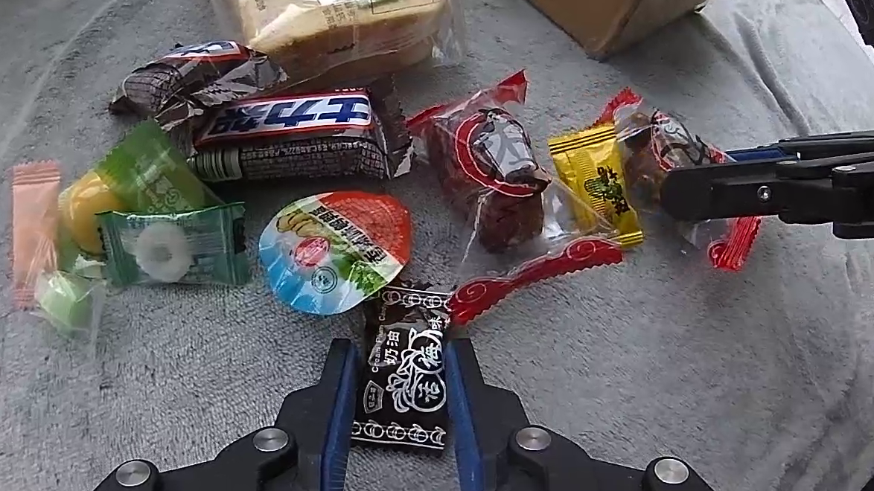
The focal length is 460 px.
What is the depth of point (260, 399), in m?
0.118
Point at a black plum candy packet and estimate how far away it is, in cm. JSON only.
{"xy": [402, 379], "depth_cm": 11.8}
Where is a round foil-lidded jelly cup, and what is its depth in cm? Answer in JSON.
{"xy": [333, 251], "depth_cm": 12.0}
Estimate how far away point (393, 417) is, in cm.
11.6
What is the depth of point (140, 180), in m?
0.118
